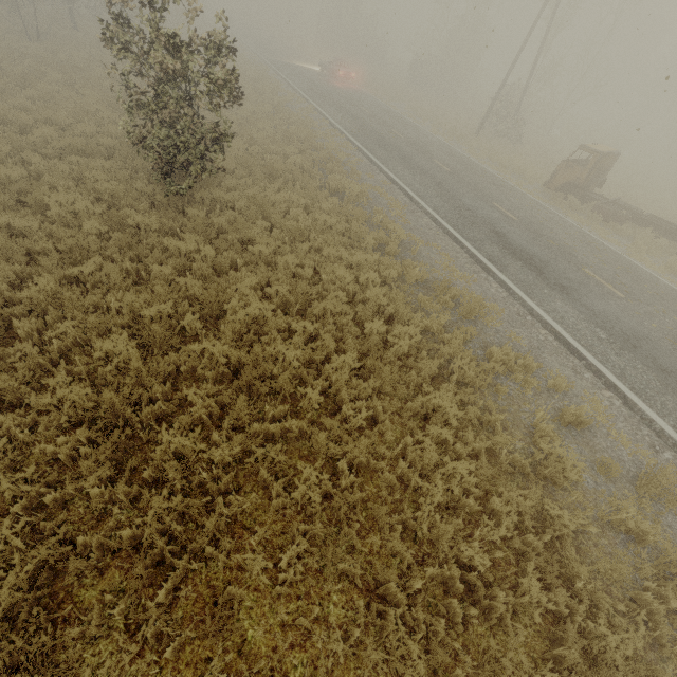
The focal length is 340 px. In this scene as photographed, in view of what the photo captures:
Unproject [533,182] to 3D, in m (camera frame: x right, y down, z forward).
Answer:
(10.80, -8.64, 18.73)

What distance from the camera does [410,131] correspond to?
21.5 meters

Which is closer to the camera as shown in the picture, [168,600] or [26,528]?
[168,600]

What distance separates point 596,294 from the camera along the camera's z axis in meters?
10.3

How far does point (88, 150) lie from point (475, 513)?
14.4 meters

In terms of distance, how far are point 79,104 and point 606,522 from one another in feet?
68.9

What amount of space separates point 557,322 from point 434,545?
6.98 metres

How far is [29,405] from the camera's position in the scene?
5148mm

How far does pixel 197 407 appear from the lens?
5426 mm

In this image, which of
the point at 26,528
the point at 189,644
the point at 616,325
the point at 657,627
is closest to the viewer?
the point at 189,644

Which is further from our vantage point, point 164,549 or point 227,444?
point 227,444

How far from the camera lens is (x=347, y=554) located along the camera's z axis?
4547 mm

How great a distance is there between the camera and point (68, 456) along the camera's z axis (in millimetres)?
4645

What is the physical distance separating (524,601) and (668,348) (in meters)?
8.55

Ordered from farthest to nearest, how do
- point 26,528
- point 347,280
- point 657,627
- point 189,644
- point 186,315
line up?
point 347,280 → point 186,315 → point 657,627 → point 26,528 → point 189,644

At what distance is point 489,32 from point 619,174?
2017 cm

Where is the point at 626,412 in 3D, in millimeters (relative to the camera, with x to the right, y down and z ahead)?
(6147, 1568, 7219)

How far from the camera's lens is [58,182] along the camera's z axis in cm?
925

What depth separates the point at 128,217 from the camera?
891 centimetres

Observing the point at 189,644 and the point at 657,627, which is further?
the point at 657,627
